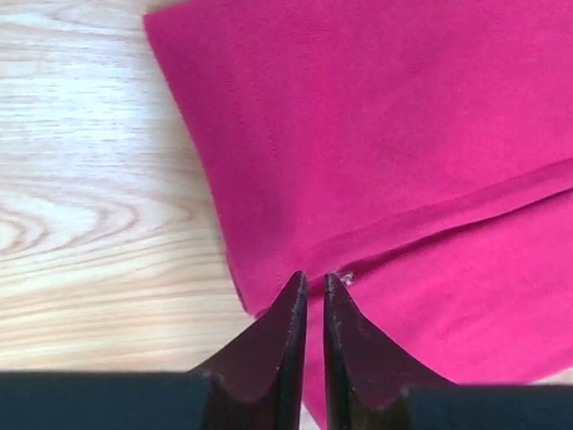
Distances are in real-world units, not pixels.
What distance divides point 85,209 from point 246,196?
0.05m

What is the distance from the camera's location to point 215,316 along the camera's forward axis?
194 mm

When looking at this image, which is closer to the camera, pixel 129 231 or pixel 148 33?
pixel 148 33

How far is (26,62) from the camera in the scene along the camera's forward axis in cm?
14.0

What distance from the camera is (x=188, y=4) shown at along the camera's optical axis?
0.14 meters

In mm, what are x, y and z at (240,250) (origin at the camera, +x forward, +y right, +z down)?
(175, -16, 13)

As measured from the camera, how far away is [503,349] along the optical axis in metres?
0.23

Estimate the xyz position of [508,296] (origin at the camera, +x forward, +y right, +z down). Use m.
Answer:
(0.216, 0.101, 0.037)

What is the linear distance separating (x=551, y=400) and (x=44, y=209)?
16.2 centimetres

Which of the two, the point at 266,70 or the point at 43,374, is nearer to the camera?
the point at 43,374

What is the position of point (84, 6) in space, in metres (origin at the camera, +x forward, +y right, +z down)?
(0.136, -0.055, -0.056)

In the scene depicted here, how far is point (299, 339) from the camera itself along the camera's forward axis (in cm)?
9.5

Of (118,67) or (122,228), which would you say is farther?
(122,228)

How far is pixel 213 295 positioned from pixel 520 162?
0.420 ft

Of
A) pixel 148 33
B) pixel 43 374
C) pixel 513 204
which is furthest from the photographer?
pixel 513 204

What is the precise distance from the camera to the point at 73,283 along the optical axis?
0.18 m

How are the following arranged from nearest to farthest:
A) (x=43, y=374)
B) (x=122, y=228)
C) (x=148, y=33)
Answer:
(x=43, y=374), (x=148, y=33), (x=122, y=228)

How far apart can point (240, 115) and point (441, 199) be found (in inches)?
3.28

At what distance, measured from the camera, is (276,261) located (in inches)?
7.11

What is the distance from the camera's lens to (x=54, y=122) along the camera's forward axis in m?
0.15

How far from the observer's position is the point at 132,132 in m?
0.15

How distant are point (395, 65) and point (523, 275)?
0.12 meters
